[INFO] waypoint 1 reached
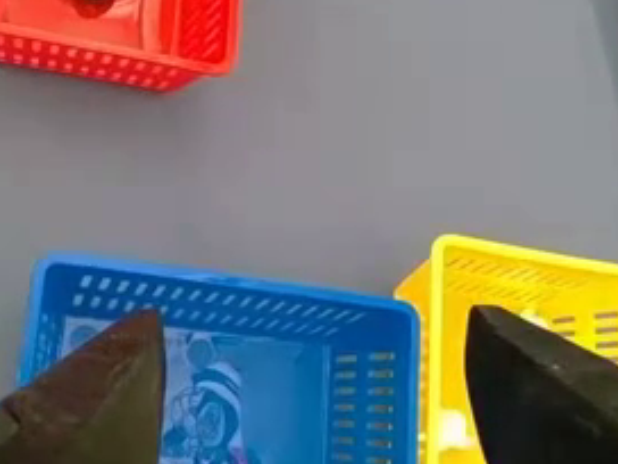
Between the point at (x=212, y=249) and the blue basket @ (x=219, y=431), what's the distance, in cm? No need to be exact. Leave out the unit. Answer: 8
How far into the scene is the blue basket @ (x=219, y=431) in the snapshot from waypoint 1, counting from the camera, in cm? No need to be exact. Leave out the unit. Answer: 32
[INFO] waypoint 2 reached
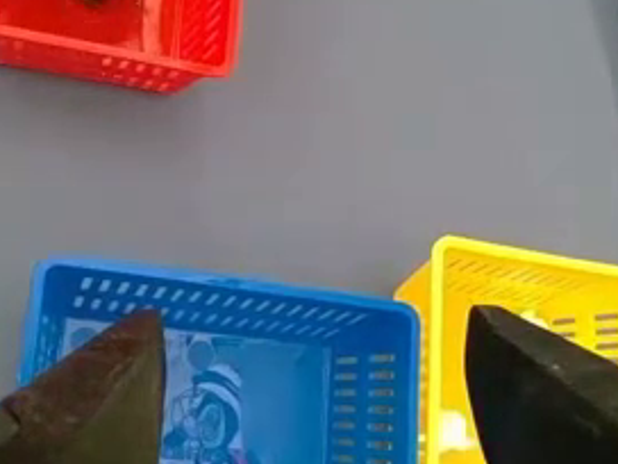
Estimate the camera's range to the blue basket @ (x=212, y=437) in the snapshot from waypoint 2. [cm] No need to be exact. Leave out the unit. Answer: 32
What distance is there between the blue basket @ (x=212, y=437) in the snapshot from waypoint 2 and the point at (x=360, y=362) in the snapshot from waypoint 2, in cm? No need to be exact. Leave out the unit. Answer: 7
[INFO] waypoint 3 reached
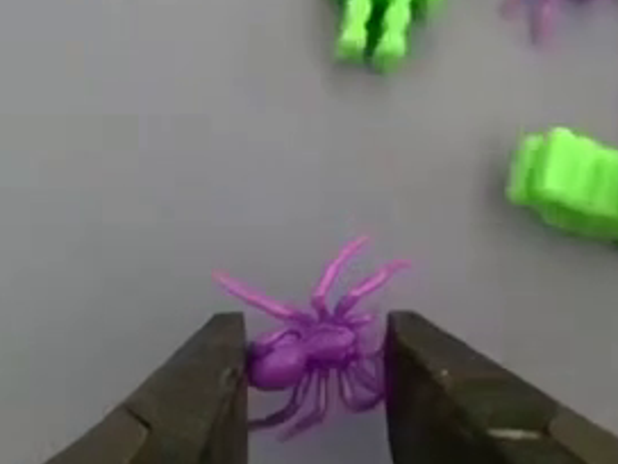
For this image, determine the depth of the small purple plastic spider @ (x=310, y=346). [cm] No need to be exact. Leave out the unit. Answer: 10
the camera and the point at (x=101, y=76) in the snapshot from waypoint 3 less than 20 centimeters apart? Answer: yep
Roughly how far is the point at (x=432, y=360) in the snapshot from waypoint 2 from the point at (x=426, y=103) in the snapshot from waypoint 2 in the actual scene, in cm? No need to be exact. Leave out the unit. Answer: 16
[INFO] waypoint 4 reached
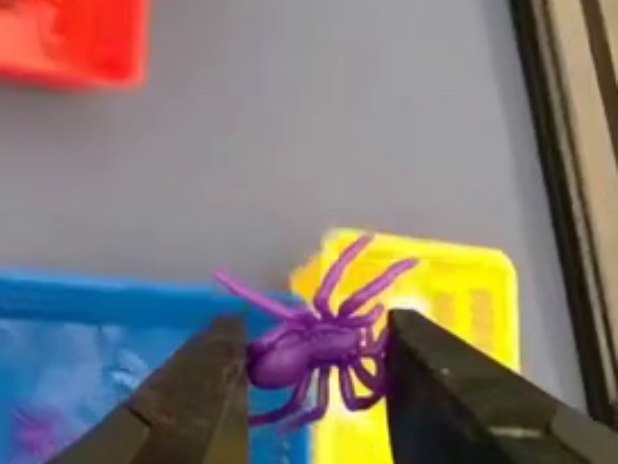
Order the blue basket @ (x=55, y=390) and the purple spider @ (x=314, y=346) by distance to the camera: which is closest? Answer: purple spider
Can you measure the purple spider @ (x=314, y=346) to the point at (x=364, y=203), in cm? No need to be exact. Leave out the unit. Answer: 33
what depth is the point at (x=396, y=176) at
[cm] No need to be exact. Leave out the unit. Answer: 44
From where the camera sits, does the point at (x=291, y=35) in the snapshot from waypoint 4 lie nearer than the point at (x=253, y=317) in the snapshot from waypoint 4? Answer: nope
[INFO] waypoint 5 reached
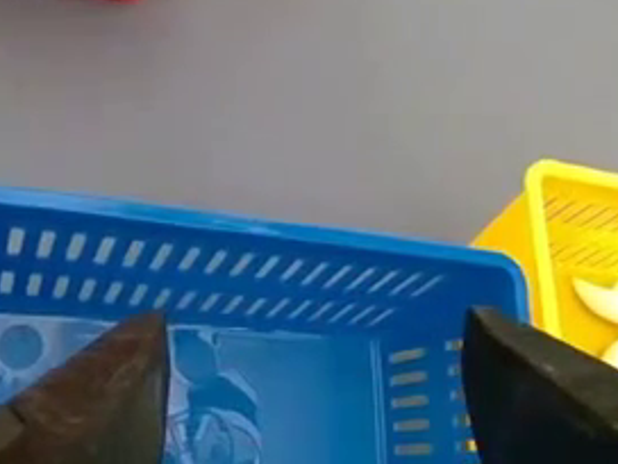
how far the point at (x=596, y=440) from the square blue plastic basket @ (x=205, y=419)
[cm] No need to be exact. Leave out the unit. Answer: 15
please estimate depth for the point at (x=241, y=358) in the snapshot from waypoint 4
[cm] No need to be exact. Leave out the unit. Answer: 9
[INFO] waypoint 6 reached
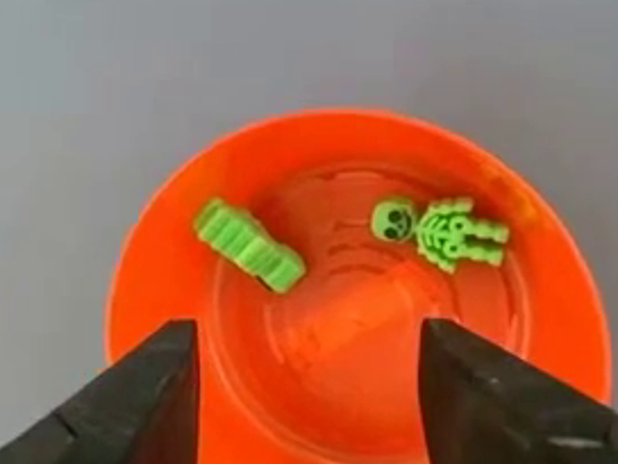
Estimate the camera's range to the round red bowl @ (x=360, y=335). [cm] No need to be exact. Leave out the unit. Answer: 21
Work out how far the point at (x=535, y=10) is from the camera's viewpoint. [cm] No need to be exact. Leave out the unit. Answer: 19
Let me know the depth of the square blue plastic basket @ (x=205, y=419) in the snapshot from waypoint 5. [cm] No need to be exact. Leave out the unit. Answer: 21
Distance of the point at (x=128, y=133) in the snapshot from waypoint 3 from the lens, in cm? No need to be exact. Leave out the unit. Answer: 12
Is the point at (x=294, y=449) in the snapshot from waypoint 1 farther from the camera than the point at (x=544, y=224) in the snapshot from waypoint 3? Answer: yep
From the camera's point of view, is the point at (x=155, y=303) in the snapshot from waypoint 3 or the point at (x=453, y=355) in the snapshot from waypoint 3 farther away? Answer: point at (x=155, y=303) in the snapshot from waypoint 3
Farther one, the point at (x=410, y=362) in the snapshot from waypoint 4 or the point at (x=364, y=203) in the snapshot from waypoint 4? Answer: point at (x=364, y=203) in the snapshot from waypoint 4
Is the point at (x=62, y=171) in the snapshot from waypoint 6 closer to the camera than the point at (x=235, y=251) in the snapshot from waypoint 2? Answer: yep
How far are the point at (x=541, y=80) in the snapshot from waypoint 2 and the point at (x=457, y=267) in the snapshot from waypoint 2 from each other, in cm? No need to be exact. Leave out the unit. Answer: 16
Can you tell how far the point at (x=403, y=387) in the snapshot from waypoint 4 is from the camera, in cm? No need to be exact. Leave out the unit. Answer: 10
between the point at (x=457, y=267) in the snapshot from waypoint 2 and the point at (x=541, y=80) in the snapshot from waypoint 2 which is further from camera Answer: point at (x=541, y=80) in the snapshot from waypoint 2
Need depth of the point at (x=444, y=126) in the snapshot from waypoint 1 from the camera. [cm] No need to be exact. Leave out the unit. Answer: 40
